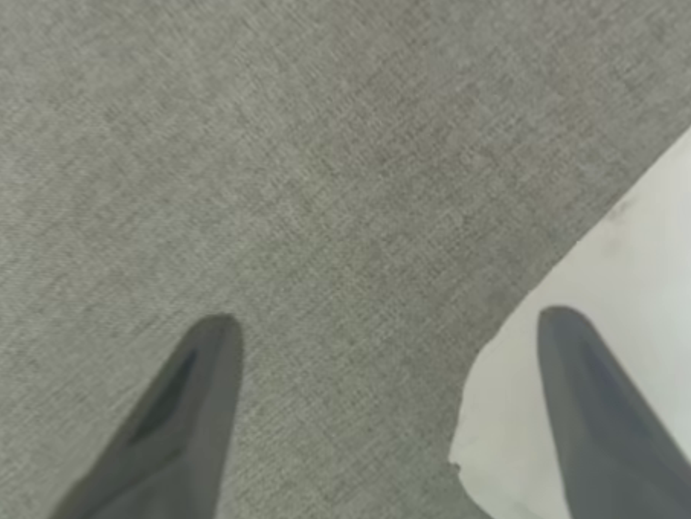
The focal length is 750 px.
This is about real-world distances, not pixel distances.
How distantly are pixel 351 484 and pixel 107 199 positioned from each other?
0.090 m

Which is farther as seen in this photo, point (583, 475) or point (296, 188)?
point (296, 188)

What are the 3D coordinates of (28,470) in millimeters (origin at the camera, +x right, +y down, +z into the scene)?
(-77, 52, 189)

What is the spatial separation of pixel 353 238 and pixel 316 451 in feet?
0.163

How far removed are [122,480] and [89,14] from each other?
0.490ft

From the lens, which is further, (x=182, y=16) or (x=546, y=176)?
(x=182, y=16)

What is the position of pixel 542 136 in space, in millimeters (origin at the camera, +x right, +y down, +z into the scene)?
(44, -28, 165)

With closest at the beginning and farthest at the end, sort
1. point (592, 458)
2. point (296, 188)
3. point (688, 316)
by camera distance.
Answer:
point (592, 458)
point (688, 316)
point (296, 188)

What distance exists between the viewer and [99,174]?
0.190 metres

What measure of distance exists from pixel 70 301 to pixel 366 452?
0.081 meters

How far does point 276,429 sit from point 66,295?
0.203 feet

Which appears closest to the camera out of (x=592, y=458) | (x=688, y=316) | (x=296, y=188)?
(x=592, y=458)

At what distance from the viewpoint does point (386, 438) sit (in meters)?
0.170

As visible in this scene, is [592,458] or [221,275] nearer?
[592,458]

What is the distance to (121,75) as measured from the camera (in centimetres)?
19.1

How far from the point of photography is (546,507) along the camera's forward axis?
16.1cm

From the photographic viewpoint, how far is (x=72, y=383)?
188 mm

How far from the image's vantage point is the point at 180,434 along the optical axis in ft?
0.274

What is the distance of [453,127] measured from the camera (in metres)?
0.170

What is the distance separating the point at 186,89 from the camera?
0.186 metres

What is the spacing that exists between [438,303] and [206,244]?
5.7cm

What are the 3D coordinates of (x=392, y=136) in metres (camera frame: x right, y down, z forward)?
(0.011, -0.028, 0.173)

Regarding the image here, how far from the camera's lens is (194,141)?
0.185 metres
